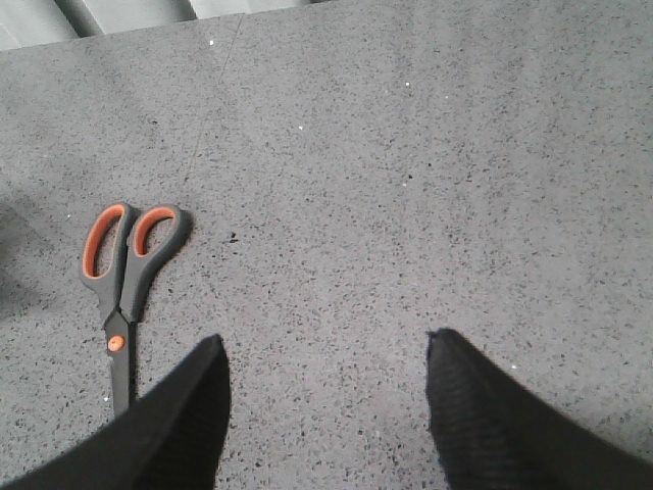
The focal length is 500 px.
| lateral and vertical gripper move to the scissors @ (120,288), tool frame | 0.14 m left, 0.08 m down |
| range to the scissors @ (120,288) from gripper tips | 0.27 m |
